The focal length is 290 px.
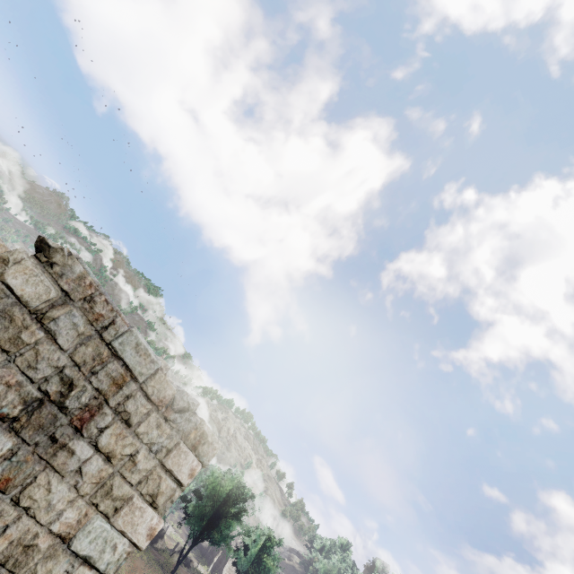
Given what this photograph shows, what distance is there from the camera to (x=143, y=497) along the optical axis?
4215 millimetres

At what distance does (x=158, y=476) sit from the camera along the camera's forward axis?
4.37 m

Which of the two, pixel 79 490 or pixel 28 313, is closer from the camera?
pixel 28 313

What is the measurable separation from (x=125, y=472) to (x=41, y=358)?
1.97 metres

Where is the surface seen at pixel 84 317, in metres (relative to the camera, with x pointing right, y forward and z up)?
(-2.69, 3.82, -0.40)

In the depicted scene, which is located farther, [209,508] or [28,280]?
[209,508]

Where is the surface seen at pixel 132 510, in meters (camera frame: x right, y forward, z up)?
(-2.18, 4.04, -3.15)

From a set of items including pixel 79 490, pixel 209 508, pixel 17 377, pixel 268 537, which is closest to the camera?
pixel 17 377

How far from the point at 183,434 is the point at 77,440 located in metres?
1.47

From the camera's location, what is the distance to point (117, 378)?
4051 mm

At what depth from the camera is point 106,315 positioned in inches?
157

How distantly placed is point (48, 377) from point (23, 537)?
1.79m

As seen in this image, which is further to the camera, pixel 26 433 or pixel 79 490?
pixel 79 490

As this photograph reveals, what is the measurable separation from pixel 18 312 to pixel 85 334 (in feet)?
2.42

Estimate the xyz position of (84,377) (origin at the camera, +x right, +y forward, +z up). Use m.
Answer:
(-2.67, 3.79, -1.19)

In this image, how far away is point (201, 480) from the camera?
35281 millimetres

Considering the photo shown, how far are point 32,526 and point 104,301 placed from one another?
2701 mm

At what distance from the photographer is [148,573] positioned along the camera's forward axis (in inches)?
1200

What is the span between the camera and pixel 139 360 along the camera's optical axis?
4246 millimetres

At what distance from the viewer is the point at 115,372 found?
404 cm

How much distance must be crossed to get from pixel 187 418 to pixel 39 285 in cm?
288

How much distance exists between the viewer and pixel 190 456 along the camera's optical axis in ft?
15.4

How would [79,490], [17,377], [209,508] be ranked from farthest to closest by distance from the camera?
[209,508] > [79,490] > [17,377]
